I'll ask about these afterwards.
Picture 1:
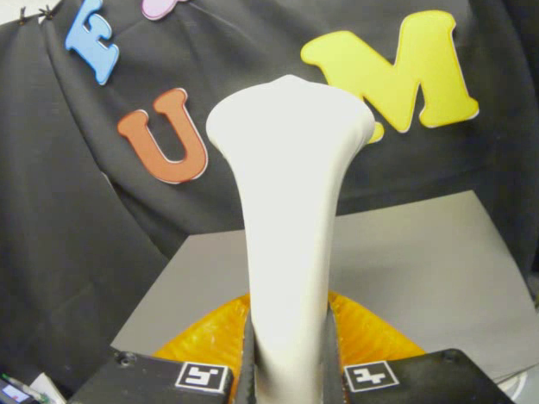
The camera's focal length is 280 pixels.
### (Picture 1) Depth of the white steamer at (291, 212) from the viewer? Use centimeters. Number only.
12.4

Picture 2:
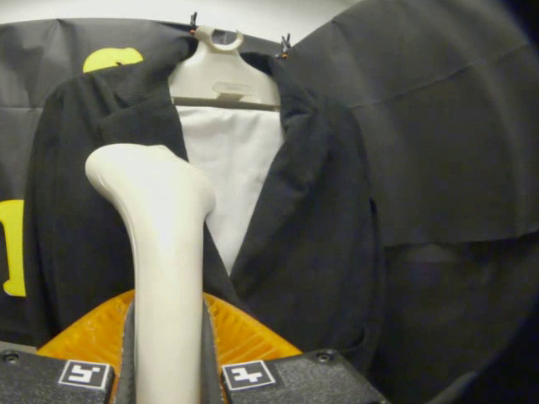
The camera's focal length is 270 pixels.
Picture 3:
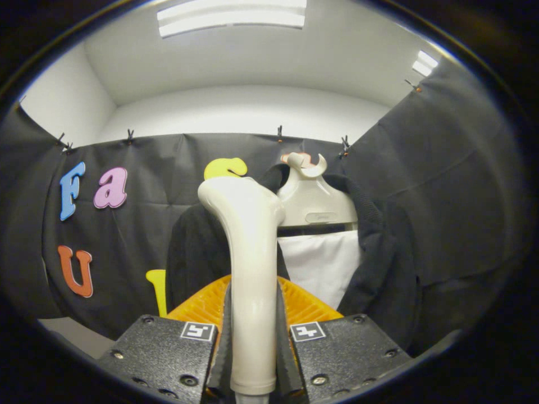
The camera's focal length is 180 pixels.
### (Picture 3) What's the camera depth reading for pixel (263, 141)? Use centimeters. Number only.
83.3

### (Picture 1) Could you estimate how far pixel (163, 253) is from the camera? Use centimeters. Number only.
101.0

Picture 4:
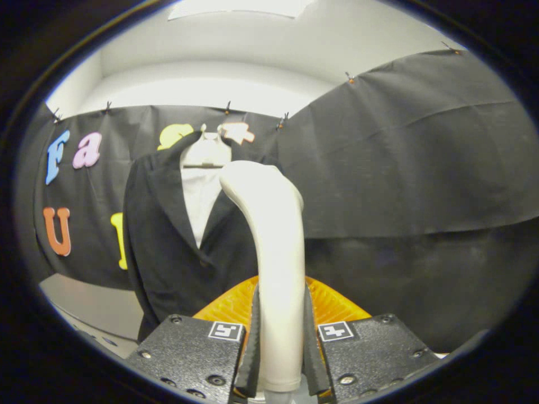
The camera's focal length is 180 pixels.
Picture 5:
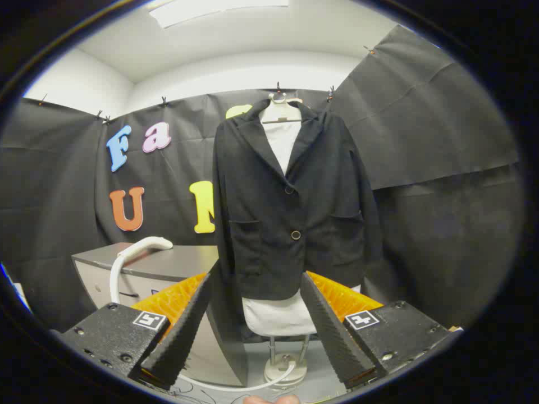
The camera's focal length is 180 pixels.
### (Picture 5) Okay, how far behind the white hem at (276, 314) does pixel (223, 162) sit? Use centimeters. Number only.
12.6

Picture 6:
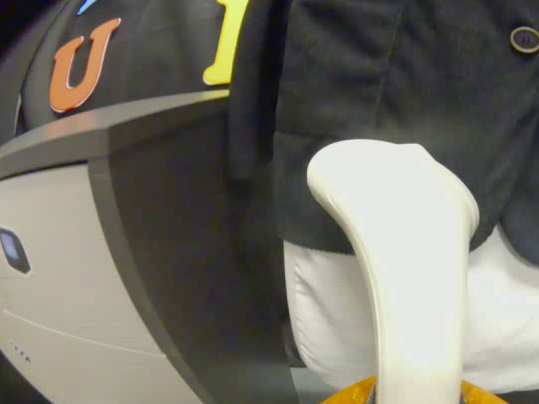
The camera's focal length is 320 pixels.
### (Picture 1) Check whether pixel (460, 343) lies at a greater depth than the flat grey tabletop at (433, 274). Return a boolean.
False

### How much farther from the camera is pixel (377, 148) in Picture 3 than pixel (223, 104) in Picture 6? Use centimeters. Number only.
38.1

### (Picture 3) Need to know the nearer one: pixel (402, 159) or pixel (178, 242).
pixel (178, 242)

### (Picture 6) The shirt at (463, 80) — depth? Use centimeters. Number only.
15.2

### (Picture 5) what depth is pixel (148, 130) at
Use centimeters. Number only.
88.5

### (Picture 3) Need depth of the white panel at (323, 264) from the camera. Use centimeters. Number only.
20.7

